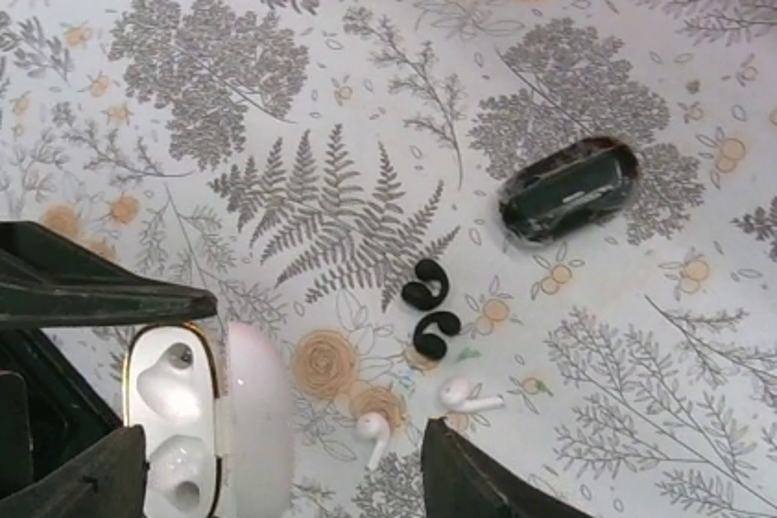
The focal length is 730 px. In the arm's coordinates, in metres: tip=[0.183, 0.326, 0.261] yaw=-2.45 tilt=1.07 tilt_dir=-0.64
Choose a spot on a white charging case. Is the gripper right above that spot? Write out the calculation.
White charging case: pixel (213, 413)
Going straight down, the gripper lands at: (479, 450)
Offset right in the picture ≈ -0.026 m
Offset up in the picture ≈ 0.007 m
Picture right, in the arm's axes = (cos(yaw), sin(yaw)) = (cos(-2.45), sin(-2.45)) = (-0.770, -0.638)
Picture up, in the arm's axes = (-sin(yaw), cos(yaw)) = (0.638, -0.770)
Move = offset right * picture right + offset up * picture up = -0.026 * (-0.770, -0.638) + 0.007 * (0.638, -0.770) = (0.024, 0.011) m
New position = tip + move = (0.183, 0.326) + (0.024, 0.011) = (0.207, 0.337) m
Length of the move = sqrt(0.024^2 + 0.011^2) = 0.026 m
Lined up (within 0.02 m)? 0.026 >= 0.02, so no
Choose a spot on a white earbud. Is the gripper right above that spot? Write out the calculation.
White earbud: pixel (373, 424)
Going straight down, the gripper lands at: (479, 450)
Offset right in the picture ≈ -0.055 m
Offset up in the picture ≈ 0.014 m
Picture right, in the arm's axes = (cos(yaw), sin(yaw)) = (cos(-2.45), sin(-2.45)) = (-0.770, -0.638)
Picture up, in the arm's axes = (-sin(yaw), cos(yaw)) = (0.638, -0.770)
Move = offset right * picture right + offset up * picture up = -0.055 * (-0.770, -0.638) + 0.014 * (0.638, -0.770) = (0.051, 0.024) m
New position = tip + move = (0.183, 0.326) + (0.051, 0.024) = (0.234, 0.350) m
Length of the move = sqrt(0.051^2 + 0.024^2) = 0.056 m
Lined up (within 0.02 m)? 0.056 >= 0.02, so no
